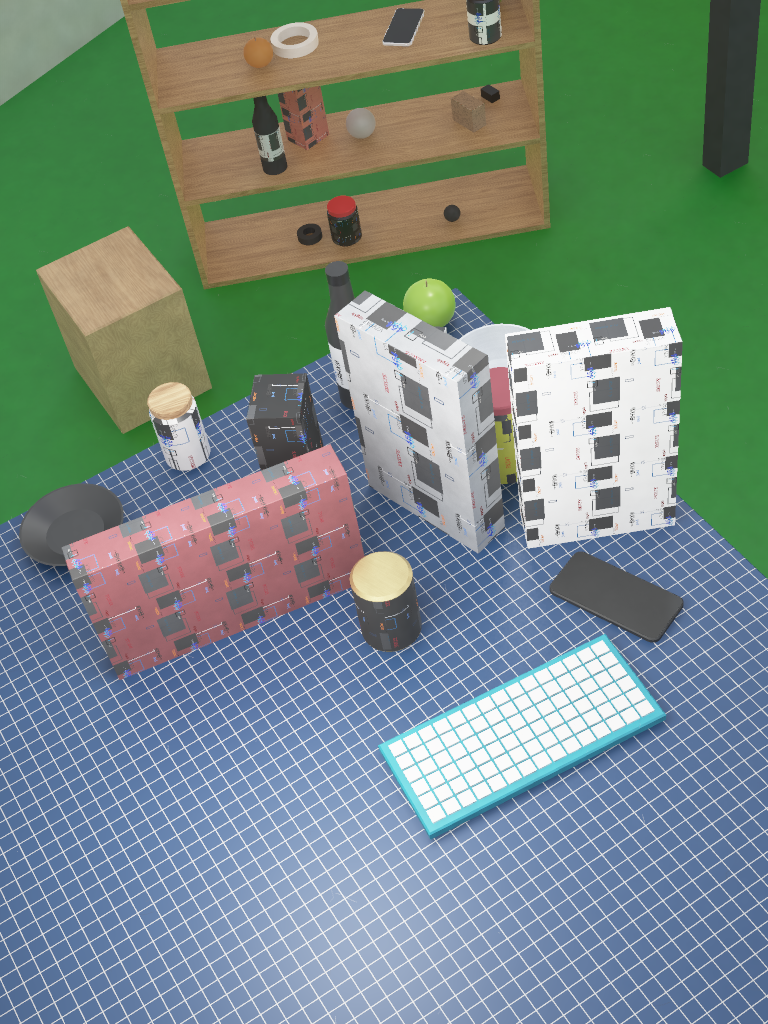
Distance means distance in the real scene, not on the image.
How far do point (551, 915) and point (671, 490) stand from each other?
0.54 m

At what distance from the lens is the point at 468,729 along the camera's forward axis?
5.436ft

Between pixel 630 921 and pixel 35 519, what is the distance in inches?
37.13

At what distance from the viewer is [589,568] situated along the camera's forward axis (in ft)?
5.88

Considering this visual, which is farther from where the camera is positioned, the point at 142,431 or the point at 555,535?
the point at 142,431

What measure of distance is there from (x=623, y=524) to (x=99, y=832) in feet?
2.39

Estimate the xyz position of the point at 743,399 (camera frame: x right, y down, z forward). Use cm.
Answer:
(79.5, -24.9, 322.4)

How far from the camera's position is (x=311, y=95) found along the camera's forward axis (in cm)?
347.3

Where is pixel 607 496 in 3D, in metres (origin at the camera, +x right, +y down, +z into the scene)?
(0.272, -0.019, 1.772)

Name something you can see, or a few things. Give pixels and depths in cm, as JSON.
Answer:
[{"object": "box", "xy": [218, 561], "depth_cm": 170.0}]

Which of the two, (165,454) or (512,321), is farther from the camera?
(512,321)

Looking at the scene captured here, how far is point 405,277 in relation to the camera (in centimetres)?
362.8

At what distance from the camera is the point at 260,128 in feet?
11.18

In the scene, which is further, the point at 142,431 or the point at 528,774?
the point at 142,431

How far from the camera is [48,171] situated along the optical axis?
4109mm

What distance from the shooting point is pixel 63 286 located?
327.0 centimetres

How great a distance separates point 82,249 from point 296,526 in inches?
72.70

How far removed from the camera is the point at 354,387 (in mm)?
1783
